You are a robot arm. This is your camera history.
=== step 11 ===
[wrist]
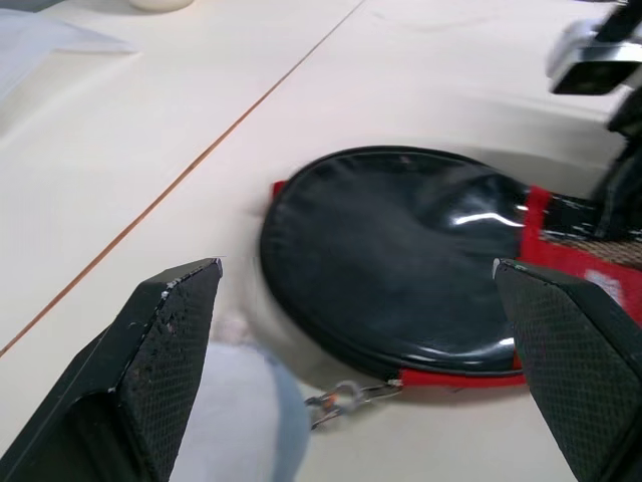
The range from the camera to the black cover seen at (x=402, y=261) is 23.7 centimeters.
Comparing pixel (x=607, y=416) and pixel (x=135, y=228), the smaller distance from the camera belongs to pixel (x=607, y=416).
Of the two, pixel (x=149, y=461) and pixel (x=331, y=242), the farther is pixel (x=331, y=242).
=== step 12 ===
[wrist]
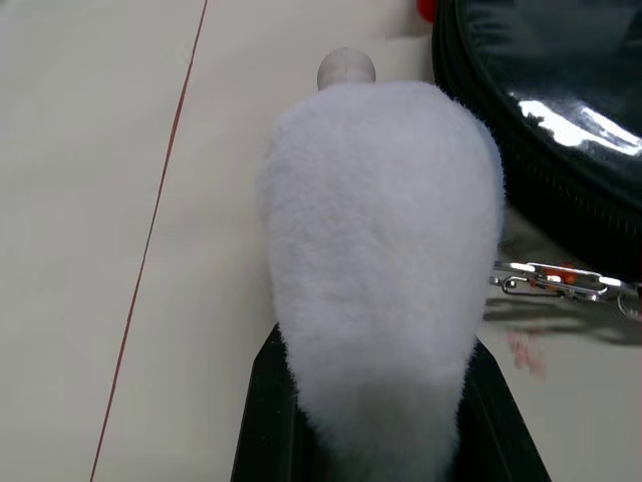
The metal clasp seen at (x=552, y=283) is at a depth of 10.0 centimeters.
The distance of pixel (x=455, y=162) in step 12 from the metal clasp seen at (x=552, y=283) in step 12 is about 5.8 centimeters.
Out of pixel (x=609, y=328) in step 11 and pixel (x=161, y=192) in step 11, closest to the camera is pixel (x=609, y=328) in step 11.
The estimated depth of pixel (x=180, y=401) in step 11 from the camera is 7.4 centimeters.
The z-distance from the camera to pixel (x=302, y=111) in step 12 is 7.0 centimeters.
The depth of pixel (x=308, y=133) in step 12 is 6.6 centimeters.
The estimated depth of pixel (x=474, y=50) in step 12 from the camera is 11.9 centimeters.
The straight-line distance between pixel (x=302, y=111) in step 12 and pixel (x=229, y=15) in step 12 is 16.0 centimeters.
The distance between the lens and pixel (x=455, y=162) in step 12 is 6.2 centimeters.
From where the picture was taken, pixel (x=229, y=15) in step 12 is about 19.5 centimeters away.
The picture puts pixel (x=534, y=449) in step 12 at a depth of 5.7 centimeters.
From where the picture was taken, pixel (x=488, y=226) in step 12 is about 6.3 centimeters away.
